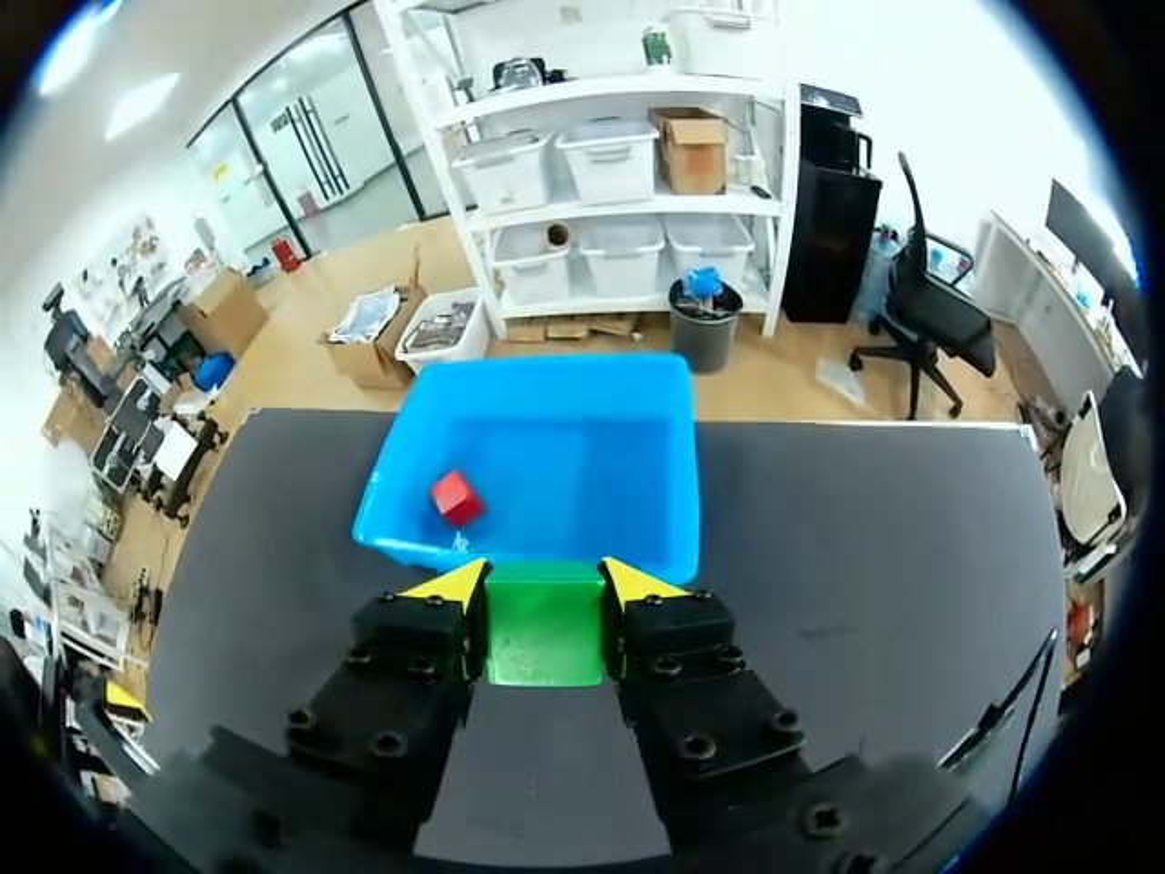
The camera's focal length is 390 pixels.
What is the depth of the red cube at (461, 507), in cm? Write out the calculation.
Real size ~ 4.2 cm
Edges: (441, 480), (473, 522)
Size in the image = sqrt((473 - 441)**2 + (522 - 480)**2) = 53 px
Distance = focal length * real size / size in the image = 390 * 4.2 / 53 = 30.9 cm
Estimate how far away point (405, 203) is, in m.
2.80
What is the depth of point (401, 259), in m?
2.36
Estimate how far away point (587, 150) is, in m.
0.89
